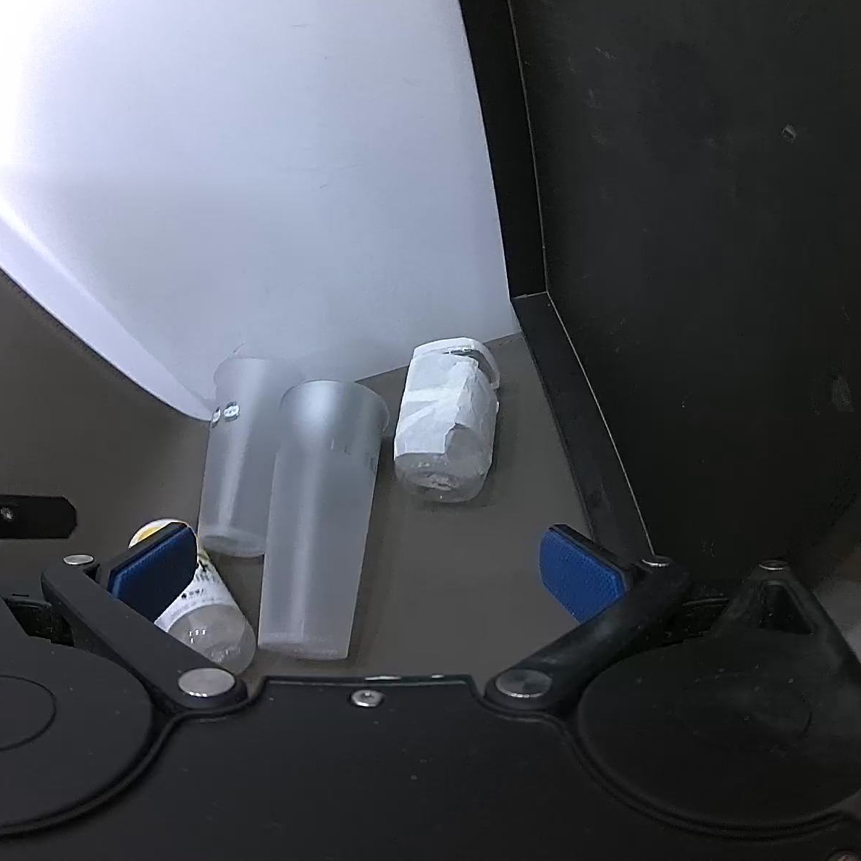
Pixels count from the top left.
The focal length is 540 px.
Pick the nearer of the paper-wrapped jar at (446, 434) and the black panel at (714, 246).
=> black panel
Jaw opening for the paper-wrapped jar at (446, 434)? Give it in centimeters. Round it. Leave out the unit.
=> 7
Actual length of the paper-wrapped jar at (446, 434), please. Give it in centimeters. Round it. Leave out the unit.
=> 11
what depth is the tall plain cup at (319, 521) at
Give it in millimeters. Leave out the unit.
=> 331
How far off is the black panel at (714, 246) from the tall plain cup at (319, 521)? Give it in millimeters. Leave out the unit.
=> 265
